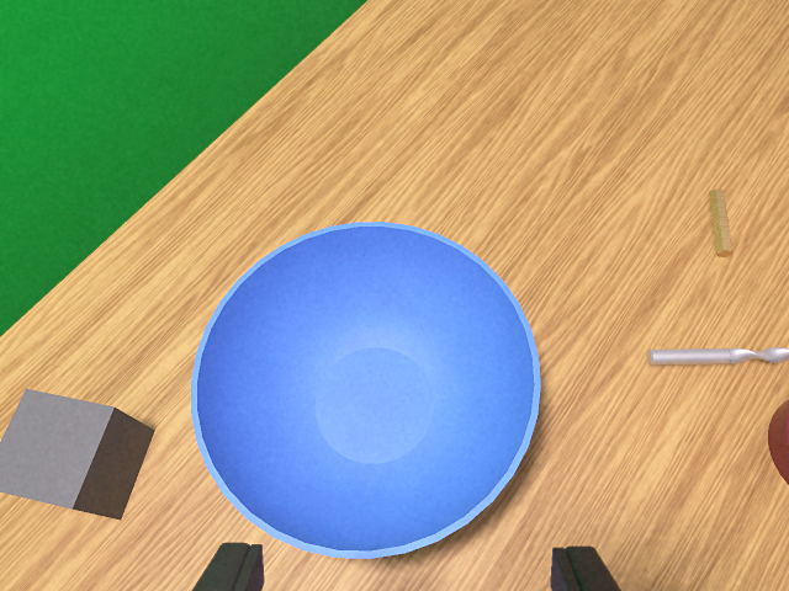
tool tip to the driver bit at (720, 223), in tool frame
(Unit: centimeters) A rough figure will do. Reply in plain English. You'd move 19 centimetres to the right, 4 centimetres up and 26 centimetres forward.
Is the tool tip left of the bowl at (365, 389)? no
Where does the drill bit at (714, 356) sit, left or right, with respect to the gripper? Reply in plain English. The answer is right.
Please estimate how far the cube lies ahead of the gripper tips along its pointing axis. (Unit: centimeters) A rough figure will do. Reply in plain English. About 15 centimetres, forward only.
State the lateral offset of the cube with respect to the gripper tips. (Unit: centimeters) A rough figure will do. Reply in plain English. Roughly 16 centimetres to the left for the cube.
